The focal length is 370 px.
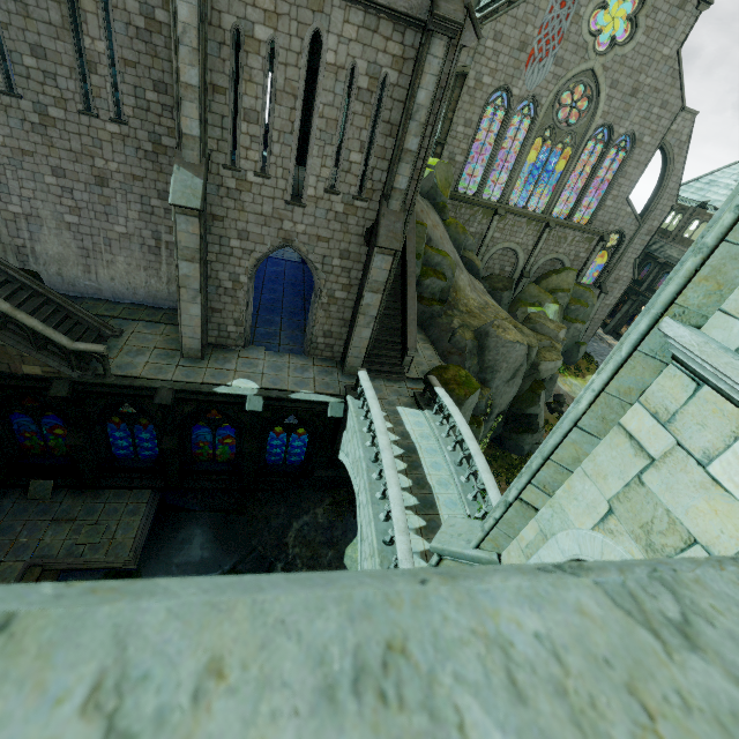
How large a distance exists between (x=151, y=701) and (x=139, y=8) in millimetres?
18208

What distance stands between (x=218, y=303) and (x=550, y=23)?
27.1 m

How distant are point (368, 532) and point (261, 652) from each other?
11.7 metres

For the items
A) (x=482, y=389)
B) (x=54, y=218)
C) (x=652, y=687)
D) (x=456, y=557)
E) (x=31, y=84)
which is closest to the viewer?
(x=652, y=687)

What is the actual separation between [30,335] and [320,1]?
13035 millimetres

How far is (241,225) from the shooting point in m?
13.2

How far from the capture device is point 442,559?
5.45 meters

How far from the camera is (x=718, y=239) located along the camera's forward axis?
2584 mm

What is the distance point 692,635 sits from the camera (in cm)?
31

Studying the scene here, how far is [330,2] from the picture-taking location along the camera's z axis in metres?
10.1

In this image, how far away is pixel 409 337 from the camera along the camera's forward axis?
1708 cm

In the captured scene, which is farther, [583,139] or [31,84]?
[583,139]

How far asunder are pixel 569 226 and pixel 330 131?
26.8 meters

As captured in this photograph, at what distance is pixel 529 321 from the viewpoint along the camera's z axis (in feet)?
79.5

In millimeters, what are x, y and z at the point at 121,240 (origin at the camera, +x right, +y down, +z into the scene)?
(-10437, -5425, 15570)

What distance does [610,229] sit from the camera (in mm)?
32375

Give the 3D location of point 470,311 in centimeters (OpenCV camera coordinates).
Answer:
(650, -375, 2378)

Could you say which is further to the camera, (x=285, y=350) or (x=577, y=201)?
(x=577, y=201)

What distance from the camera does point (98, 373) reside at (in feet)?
43.2

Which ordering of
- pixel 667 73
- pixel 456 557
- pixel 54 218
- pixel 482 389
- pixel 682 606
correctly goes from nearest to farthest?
pixel 682 606, pixel 456 557, pixel 54 218, pixel 482 389, pixel 667 73

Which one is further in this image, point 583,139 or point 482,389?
point 583,139

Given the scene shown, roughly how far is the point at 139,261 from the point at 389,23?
13041 mm

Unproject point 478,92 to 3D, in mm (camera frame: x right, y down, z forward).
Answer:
(7337, -18594, 24844)
